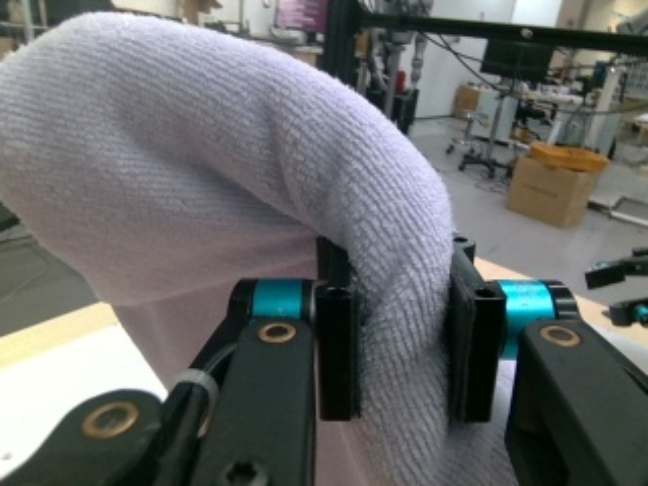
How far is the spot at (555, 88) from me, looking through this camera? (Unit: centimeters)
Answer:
401 cm
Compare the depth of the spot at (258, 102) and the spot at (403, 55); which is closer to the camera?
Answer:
The spot at (258, 102)
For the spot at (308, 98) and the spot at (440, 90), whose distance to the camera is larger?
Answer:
The spot at (440, 90)
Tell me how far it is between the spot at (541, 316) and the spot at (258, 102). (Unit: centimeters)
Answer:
7 cm
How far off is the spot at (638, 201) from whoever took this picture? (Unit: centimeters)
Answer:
331 cm
